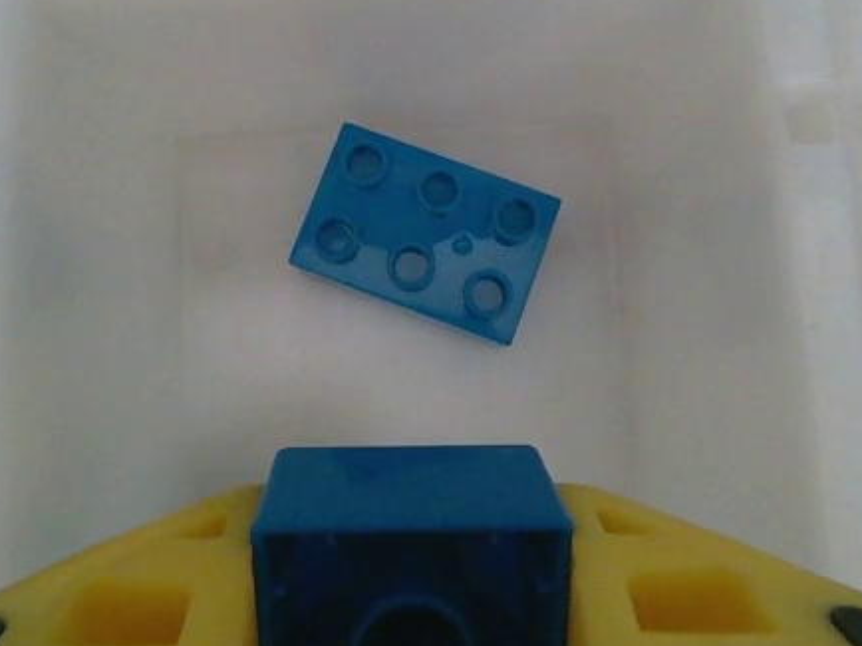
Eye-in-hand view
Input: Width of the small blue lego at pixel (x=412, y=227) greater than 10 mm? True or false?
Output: True.
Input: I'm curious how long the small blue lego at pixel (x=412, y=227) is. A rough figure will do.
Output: About 46 mm.
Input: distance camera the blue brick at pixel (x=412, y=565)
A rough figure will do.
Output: About 69 mm.
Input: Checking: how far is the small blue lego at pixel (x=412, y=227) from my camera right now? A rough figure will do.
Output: About 155 mm.
